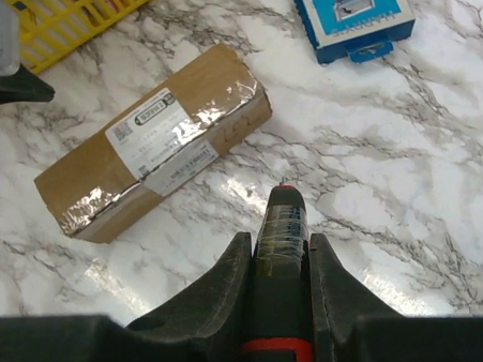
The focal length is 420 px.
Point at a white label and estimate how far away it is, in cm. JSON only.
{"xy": [199, 153], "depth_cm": 43.4}
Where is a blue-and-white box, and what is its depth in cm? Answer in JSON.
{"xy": [349, 0], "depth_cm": 48.7}
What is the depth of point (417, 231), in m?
0.447
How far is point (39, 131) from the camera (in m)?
0.499
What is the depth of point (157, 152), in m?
0.402
